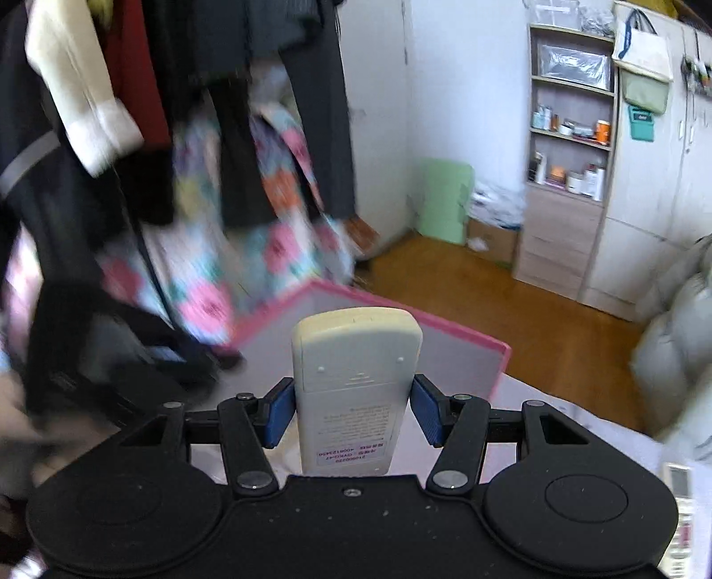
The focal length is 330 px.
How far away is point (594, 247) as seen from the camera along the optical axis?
1387mm

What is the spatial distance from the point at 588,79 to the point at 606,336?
1.298 metres

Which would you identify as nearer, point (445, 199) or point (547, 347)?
point (547, 347)

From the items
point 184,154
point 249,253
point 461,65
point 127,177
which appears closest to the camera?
point 127,177

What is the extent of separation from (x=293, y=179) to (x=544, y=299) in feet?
4.809

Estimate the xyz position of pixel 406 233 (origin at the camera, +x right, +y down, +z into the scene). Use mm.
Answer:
(385, -550, 2369)

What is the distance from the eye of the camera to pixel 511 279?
1.817m

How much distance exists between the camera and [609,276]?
1382 mm

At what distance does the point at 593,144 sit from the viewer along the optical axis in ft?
3.865

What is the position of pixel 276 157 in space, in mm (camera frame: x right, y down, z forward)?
(-229, -447, 896)

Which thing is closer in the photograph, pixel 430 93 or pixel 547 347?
pixel 547 347

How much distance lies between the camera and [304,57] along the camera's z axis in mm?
673

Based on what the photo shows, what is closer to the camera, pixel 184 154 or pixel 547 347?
pixel 184 154

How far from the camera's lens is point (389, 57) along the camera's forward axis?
153.1 cm

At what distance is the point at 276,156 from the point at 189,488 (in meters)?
0.992

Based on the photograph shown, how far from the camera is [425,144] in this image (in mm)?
2023

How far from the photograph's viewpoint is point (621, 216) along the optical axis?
1197 mm

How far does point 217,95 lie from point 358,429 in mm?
924

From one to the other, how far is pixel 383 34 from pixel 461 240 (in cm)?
145.3

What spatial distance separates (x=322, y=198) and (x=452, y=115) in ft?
4.744

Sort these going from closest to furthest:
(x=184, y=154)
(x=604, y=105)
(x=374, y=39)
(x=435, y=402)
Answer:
(x=435, y=402) < (x=184, y=154) < (x=604, y=105) < (x=374, y=39)

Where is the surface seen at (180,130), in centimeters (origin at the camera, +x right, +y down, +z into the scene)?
(-41.6, -43.0, 63.9)

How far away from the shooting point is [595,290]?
4.847 ft
